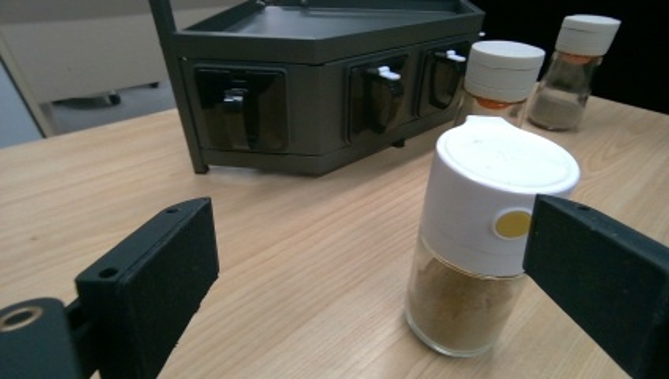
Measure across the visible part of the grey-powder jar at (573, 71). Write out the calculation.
True size: about 5.1 cm
Edges: (551, 62), (590, 78)
Size in pixels = sqrt((590 - 551)^2 + (78 - 62)^2) = 42 px
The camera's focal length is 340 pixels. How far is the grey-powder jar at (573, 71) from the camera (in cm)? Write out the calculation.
Depth = focal length * true size / size in pixels = 340 * 5.1 / 42 = 41.3 cm
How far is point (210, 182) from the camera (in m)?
0.34
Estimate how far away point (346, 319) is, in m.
0.21
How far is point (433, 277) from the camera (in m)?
0.18
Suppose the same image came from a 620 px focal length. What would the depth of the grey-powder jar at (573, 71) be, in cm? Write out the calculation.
Depth = focal length * true size / size in pixels = 620 * 5.1 / 42 = 75.3 cm
